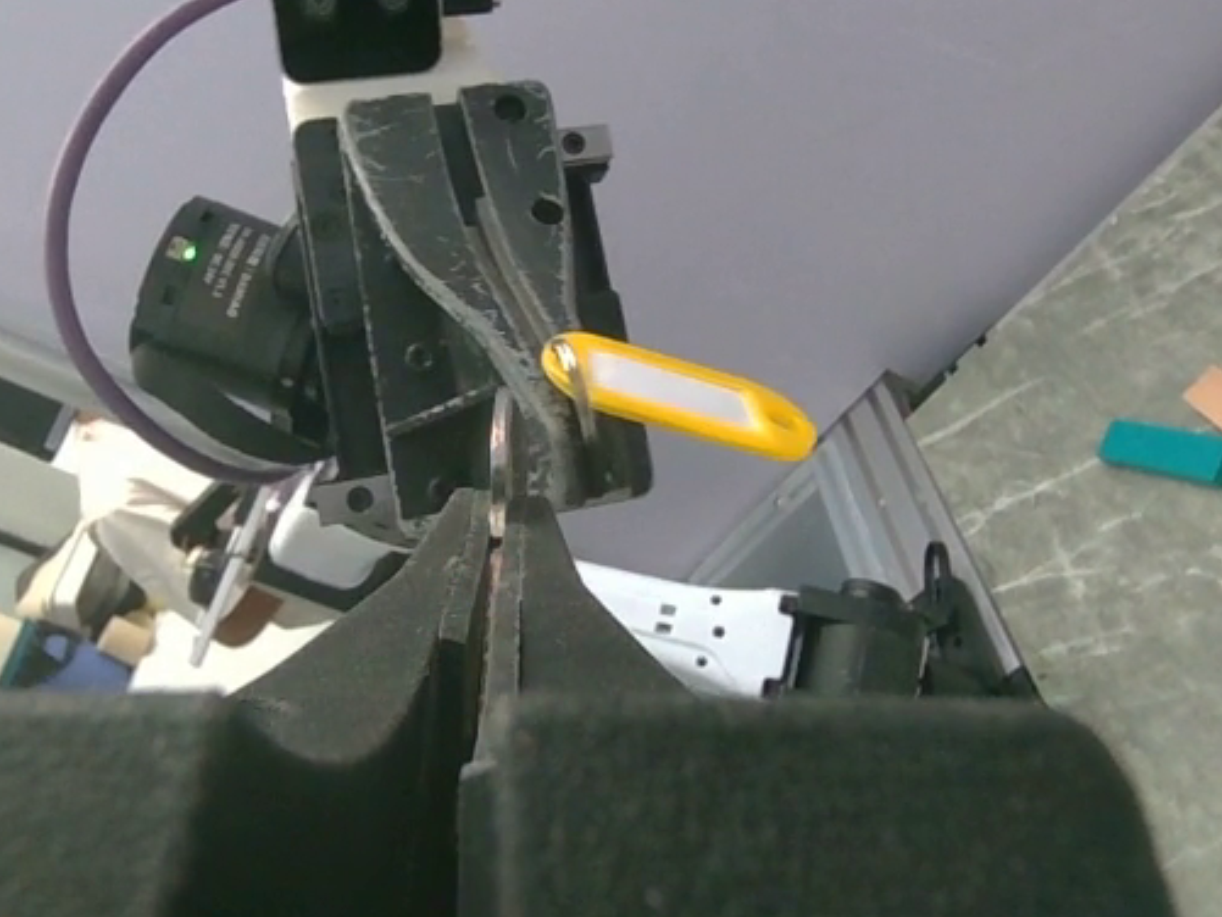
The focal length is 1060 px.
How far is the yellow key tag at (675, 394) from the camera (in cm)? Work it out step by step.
Actual size ≈ 4.6 cm
Edges: (543, 359), (816, 433)
Size in the image = √((816 − 543)² + (433 − 359)²) = 283 px
Depth = focal length × actual size ÷ size in the image = 1060 × 4.6 ÷ 283 = 17.2 cm
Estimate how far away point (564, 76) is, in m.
0.68
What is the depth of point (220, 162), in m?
0.70
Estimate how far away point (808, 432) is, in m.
0.17
